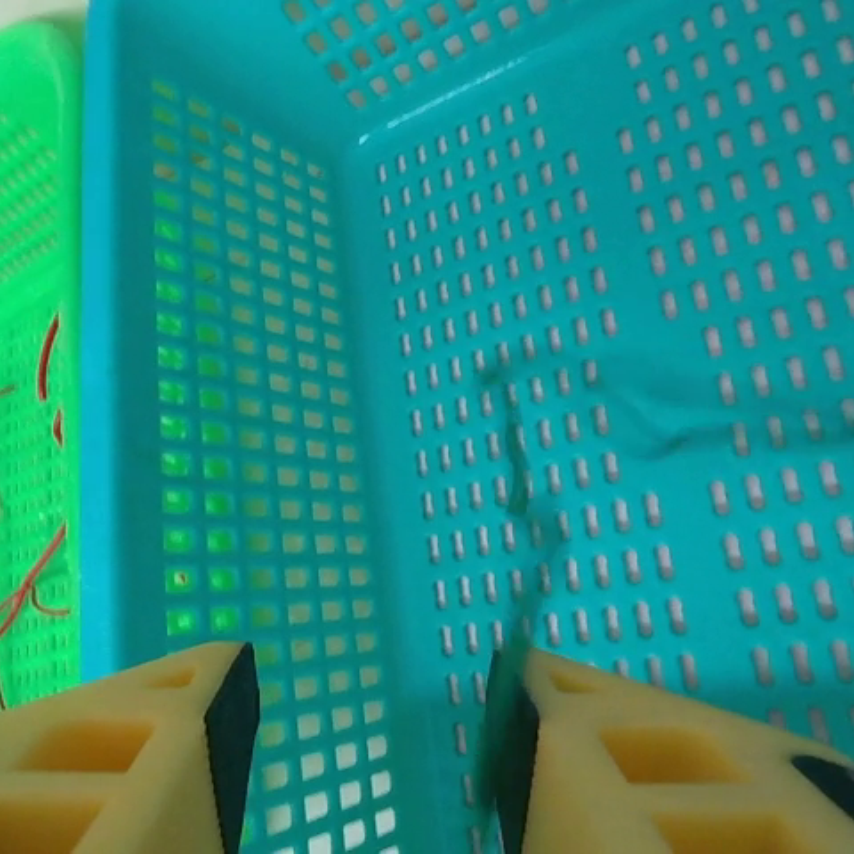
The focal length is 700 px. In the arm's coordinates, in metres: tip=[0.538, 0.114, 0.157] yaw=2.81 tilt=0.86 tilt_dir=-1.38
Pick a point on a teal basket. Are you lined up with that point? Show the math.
Teal basket: at (483, 301)
Spot straight below the gripper: (596, 641)
Error right in the picture ≈ -0.029 m
Error up in the picture ≈ 0.113 m
Picture right, in the arm's axes = (cos(yaw), sin(yaw)) = (cos(2.81), sin(2.81)) = (-0.946, 0.326)
Picture up, in the arm's axes = (-sin(yaw), cos(yaw)) = (-0.326, -0.946)
Move = error right × picture right + error up × picture up = -0.029 × (-0.946, 0.326) + 0.113 × (-0.326, -0.946) = (-0.009, -0.116) m
New position = tip + move = (0.538, 0.114) + (-0.009, -0.116) = (0.529, -0.002) m
Length of the move = √((-0.009)² + (-0.116)²) = 0.116 m
Lined up (within 0.02 m)? 0.116 ≥ 0.02, so no
